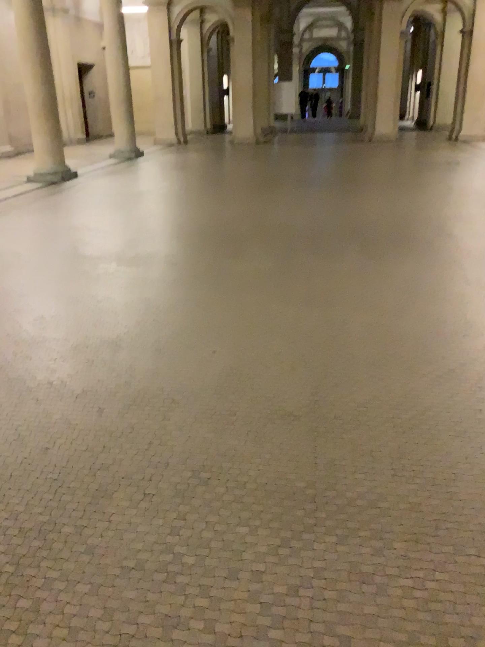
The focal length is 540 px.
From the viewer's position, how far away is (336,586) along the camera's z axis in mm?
1681

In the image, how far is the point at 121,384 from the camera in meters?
2.87

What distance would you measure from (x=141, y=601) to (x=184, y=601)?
0.43ft

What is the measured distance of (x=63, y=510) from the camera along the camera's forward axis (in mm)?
2010

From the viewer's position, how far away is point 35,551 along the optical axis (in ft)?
6.01

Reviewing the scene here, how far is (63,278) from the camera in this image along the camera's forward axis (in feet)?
14.7

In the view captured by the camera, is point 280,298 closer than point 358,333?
No

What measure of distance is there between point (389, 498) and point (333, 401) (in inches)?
27.3

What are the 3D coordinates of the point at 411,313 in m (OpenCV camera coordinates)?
(1.17, -0.02, 3.68)

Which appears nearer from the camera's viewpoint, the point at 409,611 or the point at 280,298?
the point at 409,611

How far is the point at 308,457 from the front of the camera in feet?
7.46

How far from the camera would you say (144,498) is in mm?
2061

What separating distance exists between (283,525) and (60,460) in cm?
100

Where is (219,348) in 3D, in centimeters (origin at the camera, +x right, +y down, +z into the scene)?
(-13, 20, 325)

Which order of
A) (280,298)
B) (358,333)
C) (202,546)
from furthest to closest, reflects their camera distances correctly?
(280,298)
(358,333)
(202,546)

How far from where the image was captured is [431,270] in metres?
4.47

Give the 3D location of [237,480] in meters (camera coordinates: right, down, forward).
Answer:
(-0.02, 0.66, 2.15)

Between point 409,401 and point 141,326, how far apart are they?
1806 mm

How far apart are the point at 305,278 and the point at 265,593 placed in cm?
299

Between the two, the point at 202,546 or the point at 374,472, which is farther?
the point at 374,472

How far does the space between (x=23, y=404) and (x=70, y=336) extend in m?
0.82

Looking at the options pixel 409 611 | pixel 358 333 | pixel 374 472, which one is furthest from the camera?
pixel 358 333

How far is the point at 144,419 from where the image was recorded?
2555mm
